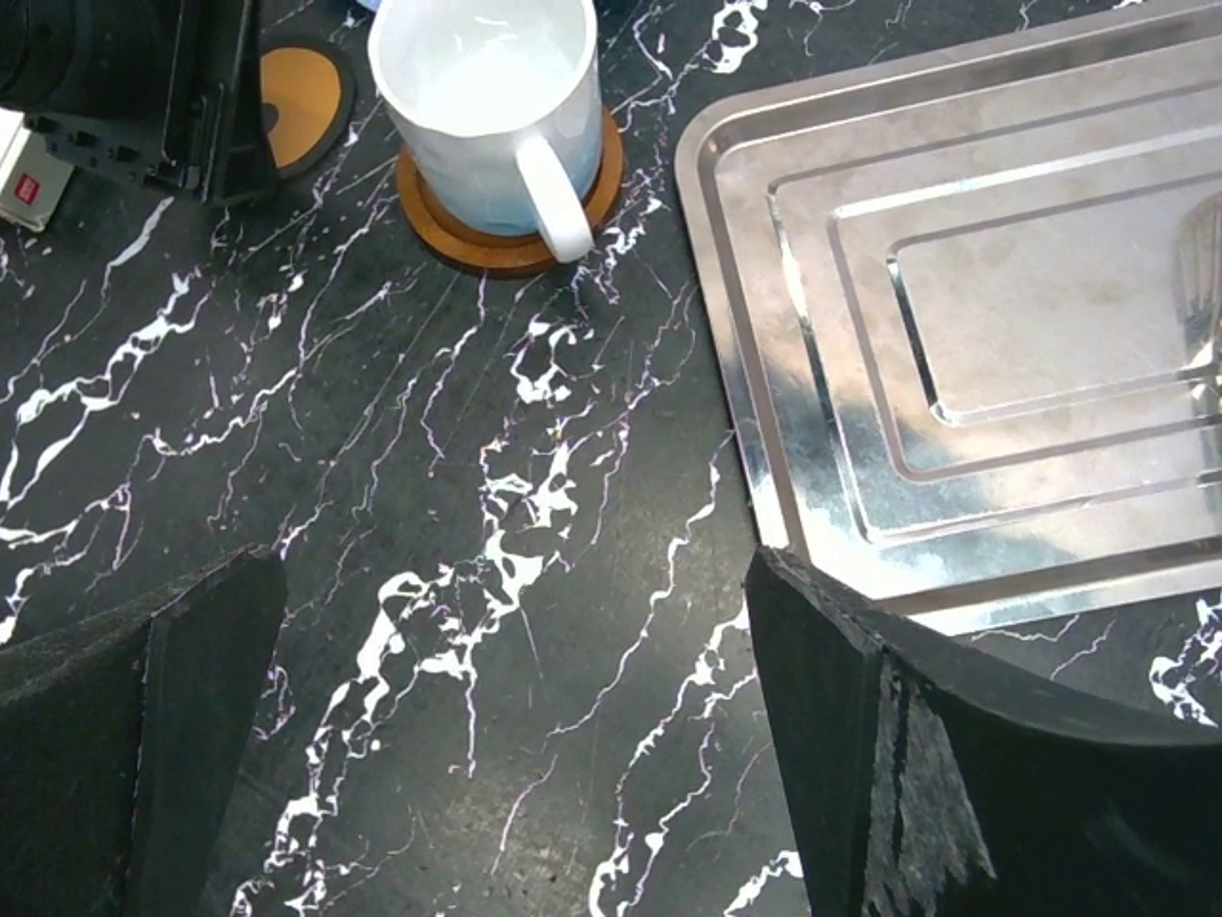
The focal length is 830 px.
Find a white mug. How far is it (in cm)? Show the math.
Location: (482, 62)
Edge pixels: (400, 130), (600, 130)
Size in the image = 600 - 400 = 200 px
Physical size ≈ 8.3 cm
Distance from the camera = focal length * physical size / size in the image = 830 * 8.3 / 200 = 34.4 cm
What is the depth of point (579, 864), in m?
0.333
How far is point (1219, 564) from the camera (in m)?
0.320
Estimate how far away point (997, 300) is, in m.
0.362
